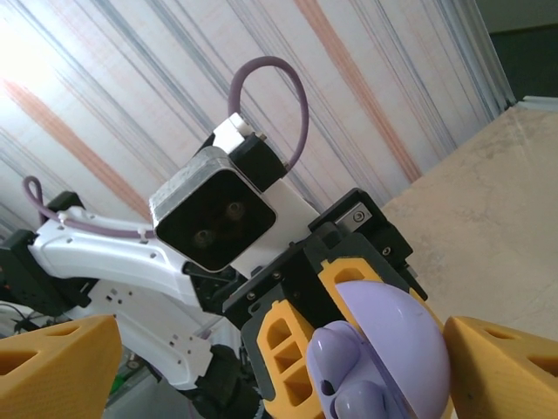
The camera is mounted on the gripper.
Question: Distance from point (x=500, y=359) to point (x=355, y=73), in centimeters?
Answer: I get 72.9 cm.

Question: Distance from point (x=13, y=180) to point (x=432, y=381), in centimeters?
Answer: I get 84.2 cm.

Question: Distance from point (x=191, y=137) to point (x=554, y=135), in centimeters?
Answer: I get 67.1 cm.

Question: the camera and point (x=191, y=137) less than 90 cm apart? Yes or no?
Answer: yes

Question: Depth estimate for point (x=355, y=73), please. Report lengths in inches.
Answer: Somewhere near 28.3 in.

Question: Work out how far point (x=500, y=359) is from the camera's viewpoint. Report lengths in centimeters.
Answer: Close to 7.0 cm.

